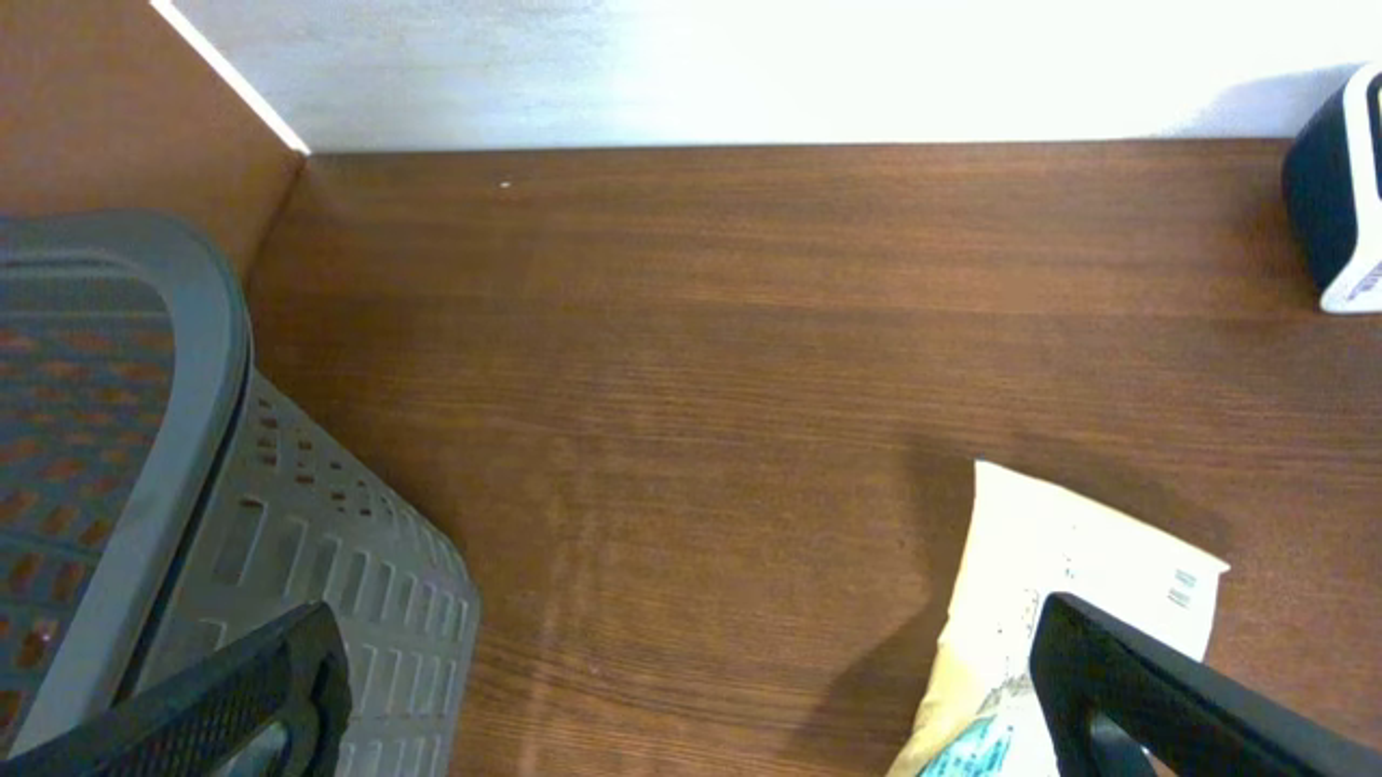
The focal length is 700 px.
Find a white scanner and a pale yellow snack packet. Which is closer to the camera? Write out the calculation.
White scanner: at (1346, 195), depth ~ 40.5 cm
Pale yellow snack packet: at (1095, 553), depth ~ 34.5 cm
Compare the depths: 34.5 < 40.5
Closer to the camera: pale yellow snack packet
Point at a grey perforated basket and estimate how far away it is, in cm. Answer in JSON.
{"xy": [150, 497], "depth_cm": 17.2}
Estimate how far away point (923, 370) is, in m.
0.457
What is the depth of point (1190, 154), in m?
0.490
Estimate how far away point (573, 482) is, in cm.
46.7
